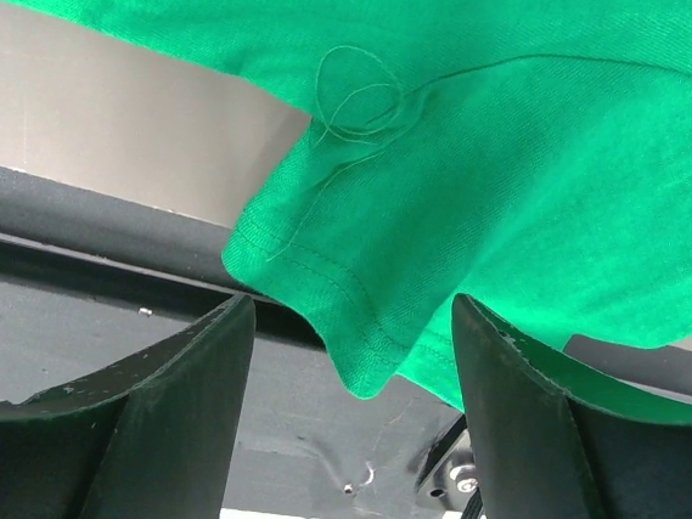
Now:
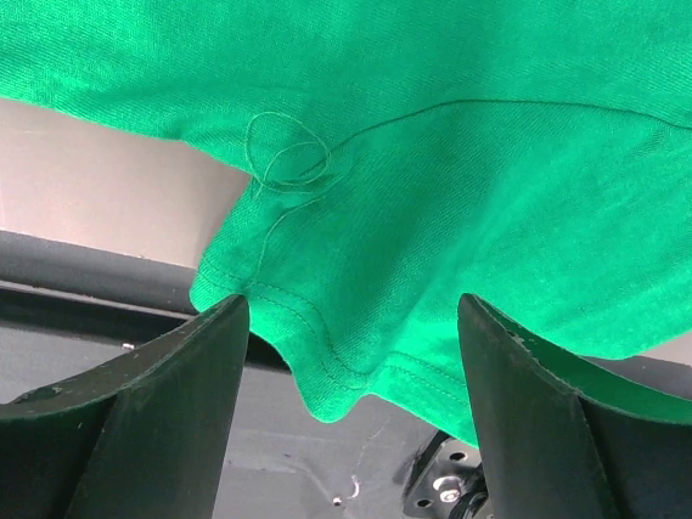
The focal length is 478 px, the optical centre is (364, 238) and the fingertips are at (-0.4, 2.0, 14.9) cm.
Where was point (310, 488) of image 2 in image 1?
[321, 473]
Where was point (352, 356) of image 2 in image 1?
[397, 327]
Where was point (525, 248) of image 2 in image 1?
[578, 223]
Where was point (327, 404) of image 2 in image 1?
[366, 378]
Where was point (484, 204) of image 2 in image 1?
[549, 171]
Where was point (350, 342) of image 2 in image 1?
[397, 311]
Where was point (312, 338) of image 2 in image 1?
[351, 309]
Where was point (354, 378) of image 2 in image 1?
[397, 351]
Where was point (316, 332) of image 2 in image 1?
[356, 302]
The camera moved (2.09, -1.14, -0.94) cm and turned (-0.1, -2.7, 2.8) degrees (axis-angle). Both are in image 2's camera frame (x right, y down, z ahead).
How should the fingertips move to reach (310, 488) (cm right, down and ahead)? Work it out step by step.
In image 1: (321, 473)
Lens distortion: small
Corrected for the turn = (321, 473) rotated by (0.1, 2.7, -2.8) degrees = (355, 473)
Disparity in x = 355 - 310 = 45 px
Pixels from centre = 355 - 364 = -9 px
Depth = (focal length × move right - pixels from centre × move ahead) / disparity = (478 × 2.09 - (-9) × (-0.94)) / 45 = (999.02 - 8.46) / 45 = 990.56 / 45 = 22.0 cm
Right of the camera = (x - centre x) × depth / focal length = (310 - 364) × 22.0 / 478 = -2.5 cm
Down from the camera = (y - centre y) × depth / focal length = (488 - 238) × 22.0 / 478 = 11.5 cm
Offset = (right, down, depth) - fingertips = (-2.5, 11.5, 22.0) - (-0.4, 2.0, 14.9) = (-2.1, 9.5, 7.1) cm
Between the fingers? no
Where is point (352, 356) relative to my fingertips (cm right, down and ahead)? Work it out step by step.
In image 1: (397, 327)
Lens distortion: small
Corrected for the turn = (397, 327) rotated by (0.1, 2.7, -2.8) degrees = (424, 324)
Disparity in x = 424 - 352 = 72 px
Pixels from centre = 424 - 364 = 60 px
Depth = (focal length × move right - pixels from centre × move ahead) / disparity = (478 × 2.09 - 60 × (-0.94)) / 72 = (999.02 - (-56.4)) / 72 = 1055.42 / 72 = 14.7 cm
Right of the camera = (x - centre x) × depth / focal length = (352 - 364) × 14.7 / 478 = -0.4 cm
Down from the camera = (y - centre y) × depth / focal length = (356 - 238) × 14.7 / 478 = 3.6 cm
Offset = (right, down, depth) - fingertips = (-0.4, 3.6, 14.7) - (-0.4, 2.0, 14.9) = (0.0, 1.6, -0.2) cm
Between the fingers? yes
